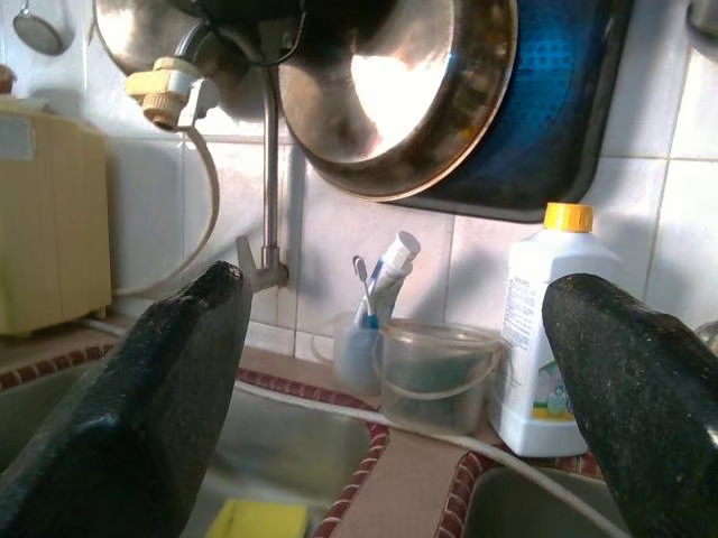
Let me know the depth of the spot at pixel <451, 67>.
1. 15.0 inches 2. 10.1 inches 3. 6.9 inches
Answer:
1
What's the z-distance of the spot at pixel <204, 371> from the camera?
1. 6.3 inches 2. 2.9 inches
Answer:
2
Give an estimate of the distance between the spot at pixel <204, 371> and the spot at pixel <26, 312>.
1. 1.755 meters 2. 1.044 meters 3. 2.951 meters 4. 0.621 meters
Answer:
4
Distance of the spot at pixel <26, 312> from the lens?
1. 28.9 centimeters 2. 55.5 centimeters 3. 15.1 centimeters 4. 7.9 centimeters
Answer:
2
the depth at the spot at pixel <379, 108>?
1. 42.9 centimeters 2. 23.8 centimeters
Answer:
1
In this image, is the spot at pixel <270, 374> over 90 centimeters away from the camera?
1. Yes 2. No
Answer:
2
